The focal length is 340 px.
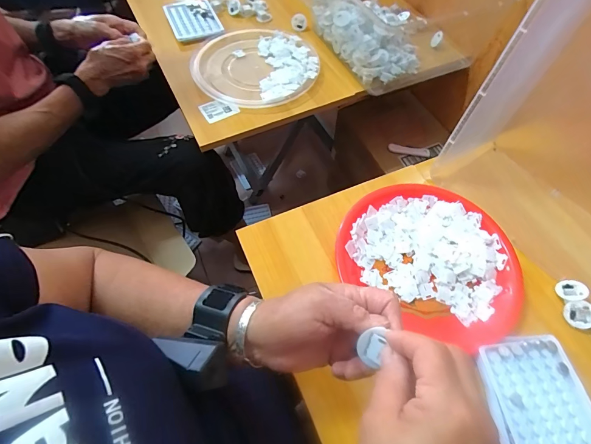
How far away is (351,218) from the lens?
458mm

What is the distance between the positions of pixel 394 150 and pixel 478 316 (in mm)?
474

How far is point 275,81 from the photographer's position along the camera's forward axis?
0.626 metres

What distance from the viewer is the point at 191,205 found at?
0.675m

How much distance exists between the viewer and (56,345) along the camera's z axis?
20.1 centimetres

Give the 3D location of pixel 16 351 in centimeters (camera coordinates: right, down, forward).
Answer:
(-14.3, 6.6, 18.5)

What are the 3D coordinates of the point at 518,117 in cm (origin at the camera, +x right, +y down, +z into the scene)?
(34.6, -16.2, 50.6)

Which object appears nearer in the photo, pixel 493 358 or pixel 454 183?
pixel 493 358

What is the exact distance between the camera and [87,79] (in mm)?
562

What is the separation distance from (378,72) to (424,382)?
1.932 ft

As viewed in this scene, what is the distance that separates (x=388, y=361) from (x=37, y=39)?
82.9 centimetres

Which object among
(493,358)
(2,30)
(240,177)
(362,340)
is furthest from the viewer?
(240,177)

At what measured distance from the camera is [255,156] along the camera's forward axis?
1.206 metres

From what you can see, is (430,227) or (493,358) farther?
(430,227)

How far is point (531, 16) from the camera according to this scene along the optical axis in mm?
338

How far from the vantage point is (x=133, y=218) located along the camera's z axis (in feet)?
2.313

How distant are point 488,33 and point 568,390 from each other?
667mm

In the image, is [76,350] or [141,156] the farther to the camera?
[141,156]

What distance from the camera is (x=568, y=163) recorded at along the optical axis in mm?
493

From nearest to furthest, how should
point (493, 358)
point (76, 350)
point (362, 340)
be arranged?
point (76, 350)
point (362, 340)
point (493, 358)

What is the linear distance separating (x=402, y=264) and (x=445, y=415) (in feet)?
0.903

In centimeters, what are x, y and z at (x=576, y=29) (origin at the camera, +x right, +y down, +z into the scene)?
(35.4, -24.3, 40.6)

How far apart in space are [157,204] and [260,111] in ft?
1.113
